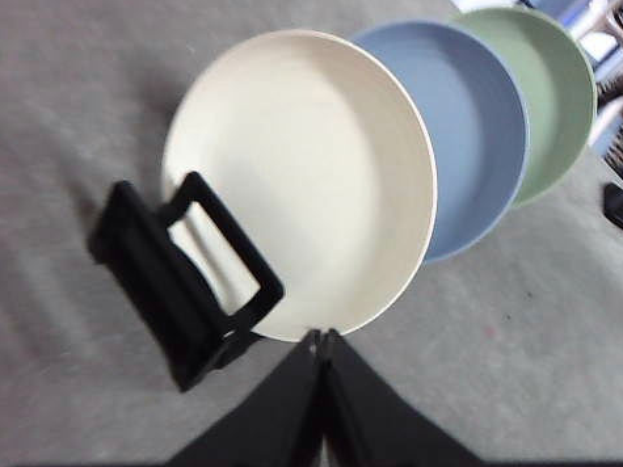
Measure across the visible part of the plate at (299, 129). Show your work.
Actual size: about 19.7 cm
Edges: (225, 54), (391, 301)
Apparent size = sqrt((391 - 225)^2 + (301 - 54)^2) = 298 px
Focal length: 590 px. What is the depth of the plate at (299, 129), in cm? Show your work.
Distance = focal length * actual size / apparent size = 590 * 19.7 / 298 = 39.0 cm
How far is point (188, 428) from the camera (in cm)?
37.9
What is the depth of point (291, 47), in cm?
39.0
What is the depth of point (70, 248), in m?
0.414
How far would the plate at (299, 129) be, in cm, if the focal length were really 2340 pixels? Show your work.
Distance = focal length * actual size / apparent size = 2340 * 19.7 / 298 = 154.7 cm
